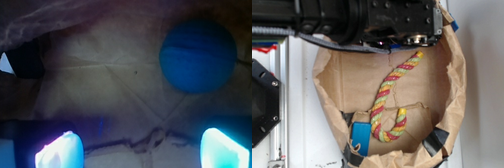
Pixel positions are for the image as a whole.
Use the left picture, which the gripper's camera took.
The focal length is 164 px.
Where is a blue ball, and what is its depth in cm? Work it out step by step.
Position in the image: (197, 56)
Opposite edges: (163, 42), (232, 71)
Apparent size = sqrt((232 - 163)**2 + (71 - 42)**2) = 75 px
Physical size ~ 3.8 cm
Depth = focal length * physical size / apparent size = 164 * 3.8 / 75 = 8.3 cm
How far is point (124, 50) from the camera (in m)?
0.104
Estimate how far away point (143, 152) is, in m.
0.093
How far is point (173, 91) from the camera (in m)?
0.102
